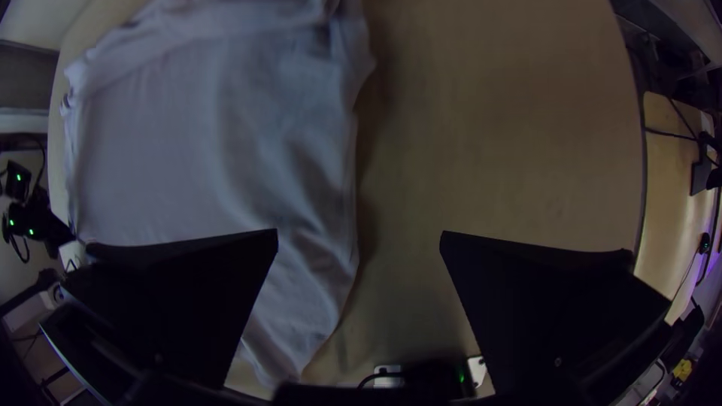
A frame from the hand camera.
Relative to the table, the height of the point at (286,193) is 0.6 inches.
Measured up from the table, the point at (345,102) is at 0.6 inches.
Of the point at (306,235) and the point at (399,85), the point at (306,235) is higher.
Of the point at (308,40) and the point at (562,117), the point at (308,40) is higher.
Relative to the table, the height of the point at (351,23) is 0.6 inches.
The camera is 7.4 inches above the table.
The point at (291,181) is 0.7 inches above the table.
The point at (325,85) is 0.7 inches above the table.
